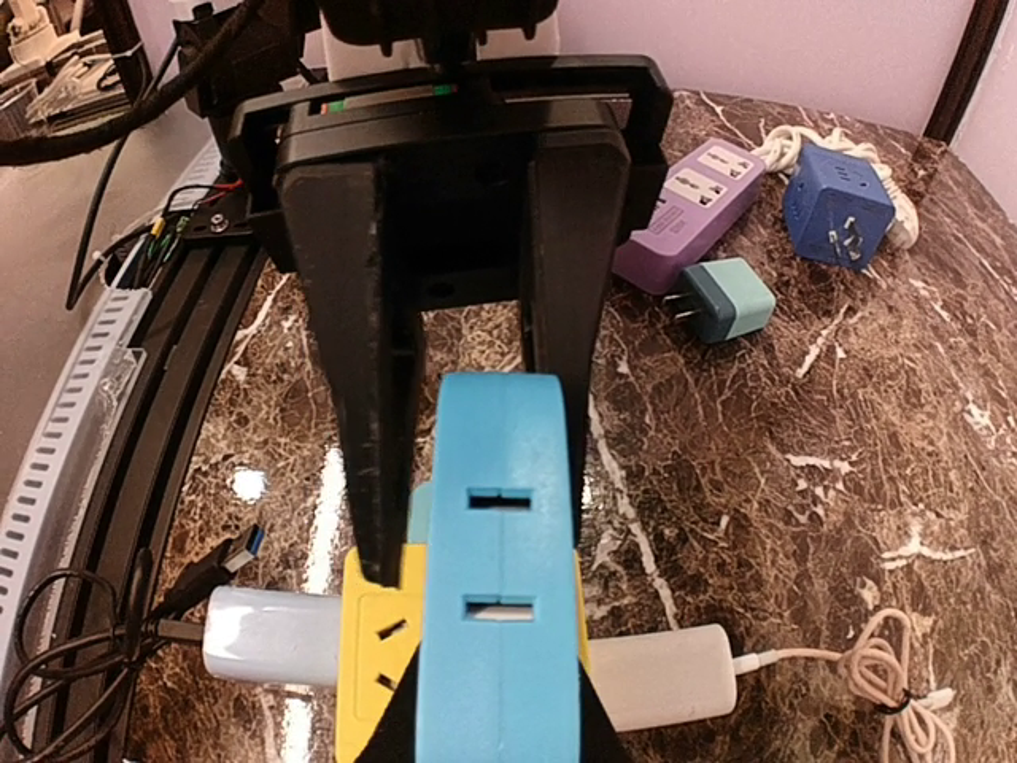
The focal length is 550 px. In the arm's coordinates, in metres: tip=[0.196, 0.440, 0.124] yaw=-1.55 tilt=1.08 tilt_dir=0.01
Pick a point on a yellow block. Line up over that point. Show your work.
Yellow block: at (383, 619)
Where the gripper would land: (495, 659)
Gap right in the picture ~ -0.026 m
Gap up in the picture ~ 0.012 m
Picture right, in the arm's axes = (cos(yaw), sin(yaw)) = (cos(-1.55), sin(-1.55)) = (0.021, -1.000)
Picture up, in the arm's axes = (-sin(yaw), cos(yaw)) = (1.000, 0.021)
Move = gap right * picture right + gap up * picture up = -0.026 * (0.021, -1.000) + 0.012 * (1.000, 0.021) = (0.011, 0.026) m
Target = tip + move = (0.196, 0.440) + (0.011, 0.026) = (0.207, 0.466) m
Length of the move = sqrt(0.011**2 + 0.026**2) = 0.028 m
Lined up already (within 0.02 m)? 0.028 >= 0.02, so no
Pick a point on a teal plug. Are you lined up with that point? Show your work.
Teal plug: at (728, 302)
Where the gripper would land: (495, 659)
Gap right in the picture ~ 0.124 m
Gap up in the picture ~ 0.176 m
Picture right, in the arm's axes = (cos(yaw), sin(yaw)) = (cos(-1.55), sin(-1.55)) = (0.021, -1.000)
Picture up, in the arm's axes = (-sin(yaw), cos(yaw)) = (1.000, 0.021)
Move = gap right * picture right + gap up * picture up = 0.124 * (0.021, -1.000) + 0.176 * (1.000, 0.021) = (0.179, -0.120) m
Target = tip + move = (0.196, 0.440) + (0.179, -0.120) = (0.375, 0.320) m
Length of the move = sqrt(0.179**2 + (-0.120)**2) = 0.216 m
Lined up (within 0.02 m)? 0.216 >= 0.02, so no
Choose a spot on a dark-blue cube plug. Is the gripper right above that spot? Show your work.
Dark-blue cube plug: at (838, 207)
Where the gripper would land: (495, 659)
Gap right in the picture ~ 0.221 m
Gap up in the picture ~ 0.245 m
Picture right, in the arm's axes = (cos(yaw), sin(yaw)) = (cos(-1.55), sin(-1.55)) = (0.021, -1.000)
Picture up, in the arm's axes = (-sin(yaw), cos(yaw)) = (1.000, 0.021)
Move = gap right * picture right + gap up * picture up = 0.221 * (0.021, -1.000) + 0.245 * (1.000, 0.021) = (0.250, -0.216) m
Target = tip + move = (0.196, 0.440) + (0.250, -0.216) = (0.446, 0.224) m
Length of the move = sqrt(0.250**2 + (-0.216)**2) = 0.330 m
Lined up (within 0.02 m)? 0.330 >= 0.02, so no
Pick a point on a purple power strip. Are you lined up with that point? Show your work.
Purple power strip: at (711, 186)
Where the gripper would land: (495, 659)
Gap right in the picture ~ 0.143 m
Gap up in the picture ~ 0.278 m
Picture right, in the arm's axes = (cos(yaw), sin(yaw)) = (cos(-1.55), sin(-1.55)) = (0.021, -1.000)
Picture up, in the arm's axes = (-sin(yaw), cos(yaw)) = (1.000, 0.021)
Move = gap right * picture right + gap up * picture up = 0.143 * (0.021, -1.000) + 0.278 * (1.000, 0.021) = (0.281, -0.137) m
Target = tip + move = (0.196, 0.440) + (0.281, -0.137) = (0.477, 0.303) m
Length of the move = sqrt(0.281**2 + (-0.137)**2) = 0.313 m
Lined up (within 0.02 m)? 0.313 >= 0.02, so no
